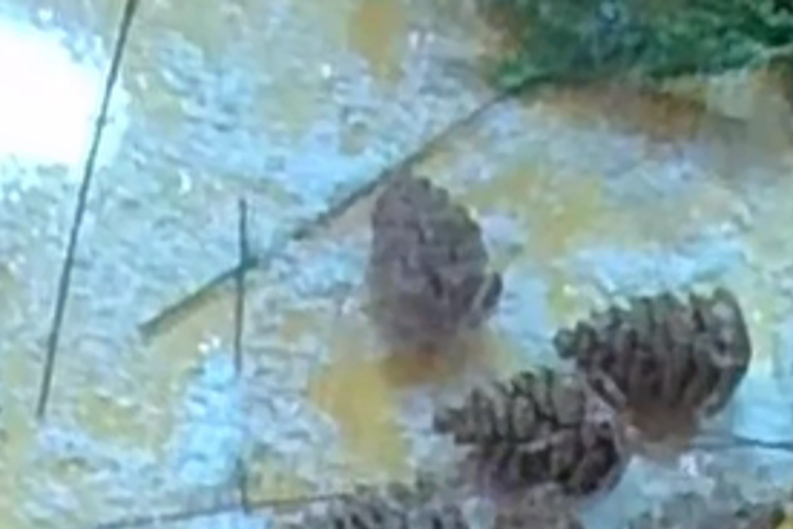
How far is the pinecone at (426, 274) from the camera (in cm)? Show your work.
Edges: (427, 178), (427, 351)
Actual size ~ 3.3 cm
Apparent size = 351 - 178 = 173 px
Focal length ~ 1700 px
Distance = focal length * actual size / apparent size = 1700 * 3.3 / 173 = 32.4 cm
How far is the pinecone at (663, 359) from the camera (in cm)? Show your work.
Edges: (555, 350), (749, 334)
Actual size ~ 3.8 cm
Apparent size = sqrt((749 - 555)**2 + (350 - 334)**2) = 195 px
Distance = focal length * actual size / apparent size = 1700 * 3.8 / 195 = 33.1 cm
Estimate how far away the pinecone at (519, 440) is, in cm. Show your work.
Edges: (433, 421), (627, 436)
Actual size ~ 3.5 cm
Apparent size = sqrt((627 - 433)**2 + (436 - 421)**2) = 195 px
Distance = focal length * actual size / apparent size = 1700 * 3.5 / 195 = 30.5 cm
